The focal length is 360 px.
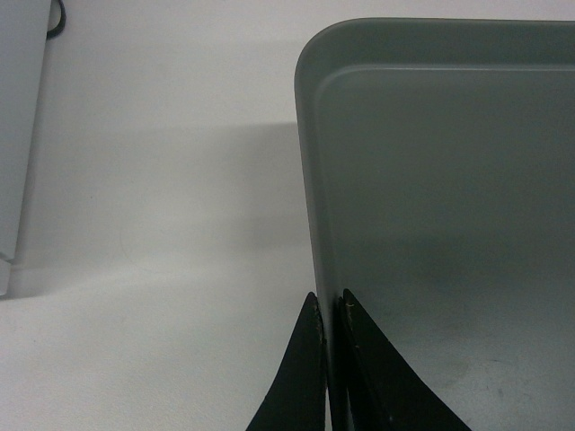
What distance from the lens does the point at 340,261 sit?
11.3cm

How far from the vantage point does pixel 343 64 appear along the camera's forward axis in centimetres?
15.3

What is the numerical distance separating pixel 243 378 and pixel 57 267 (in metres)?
0.10

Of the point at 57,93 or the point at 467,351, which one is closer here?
the point at 467,351

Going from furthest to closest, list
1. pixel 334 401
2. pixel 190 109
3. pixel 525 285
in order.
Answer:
pixel 190 109, pixel 525 285, pixel 334 401

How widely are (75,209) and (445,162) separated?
179mm

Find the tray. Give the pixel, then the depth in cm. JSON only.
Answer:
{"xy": [449, 180], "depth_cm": 13.1}

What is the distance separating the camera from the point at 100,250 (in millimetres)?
178

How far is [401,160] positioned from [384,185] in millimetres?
14

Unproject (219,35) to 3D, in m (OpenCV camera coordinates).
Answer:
(-0.052, -0.131, 0.256)

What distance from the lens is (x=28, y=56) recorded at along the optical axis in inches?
8.01

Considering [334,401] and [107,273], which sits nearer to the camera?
[334,401]

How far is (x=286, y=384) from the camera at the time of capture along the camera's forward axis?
0.07 metres

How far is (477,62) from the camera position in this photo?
162 millimetres

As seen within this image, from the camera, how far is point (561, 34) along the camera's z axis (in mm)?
151

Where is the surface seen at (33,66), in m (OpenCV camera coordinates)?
(-0.149, -0.088, 0.208)

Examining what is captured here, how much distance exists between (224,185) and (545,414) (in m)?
0.17

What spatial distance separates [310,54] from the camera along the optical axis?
0.14 metres
